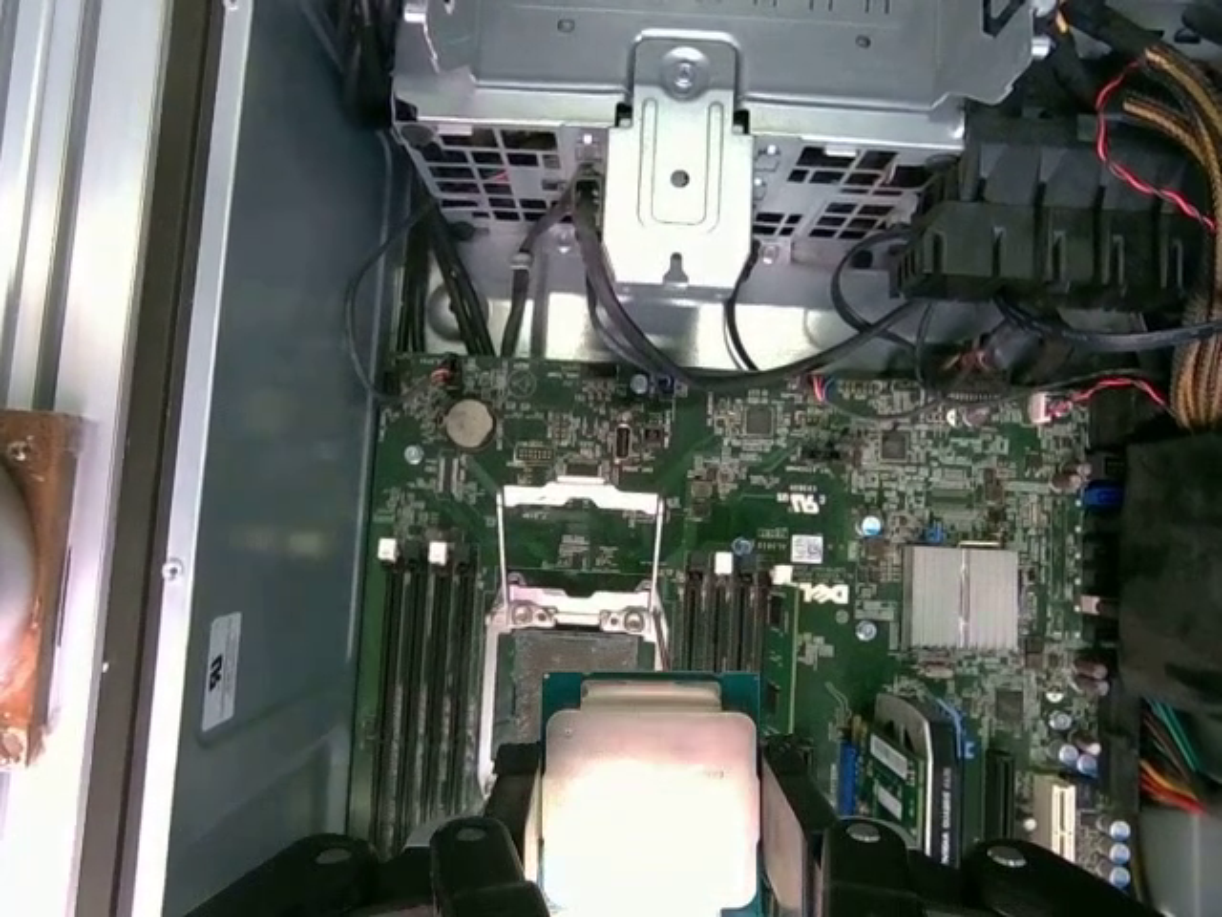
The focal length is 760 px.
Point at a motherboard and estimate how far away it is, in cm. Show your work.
Pixel: (579, 516)
Opposite edges: (363, 601), (1078, 625)
Span in pixels = √((1078 − 363)² + (625 − 601)²) = 715 px
Physical span ≈ 30.0 cm
Depth = focal length × physical span / span in pixels = 760 × 30.0 / 715 = 31.9 cm
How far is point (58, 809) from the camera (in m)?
0.335
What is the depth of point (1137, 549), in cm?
28.4
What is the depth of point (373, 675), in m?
0.315
